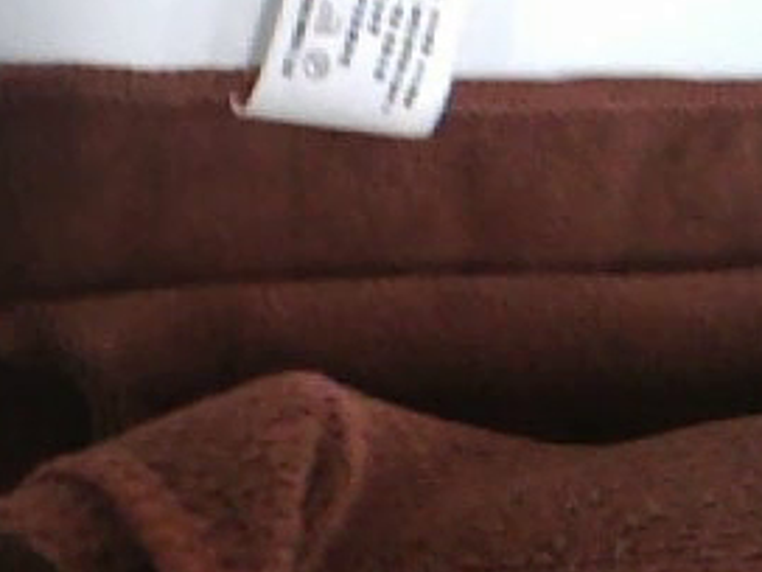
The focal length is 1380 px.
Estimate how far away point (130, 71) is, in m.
0.19
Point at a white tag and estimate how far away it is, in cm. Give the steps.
Location: (357, 18)
Opposite edges: (271, 0), (456, 56)
Span in pixels = sqrt((456 - 271)**2 + (56 - 0)**2) = 193 px
Real span ~ 2.9 cm
Depth = focal length * real span / span in pixels = 1380 * 2.9 / 193 = 20.7 cm
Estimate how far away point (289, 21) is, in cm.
20.2
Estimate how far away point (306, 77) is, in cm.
20.2
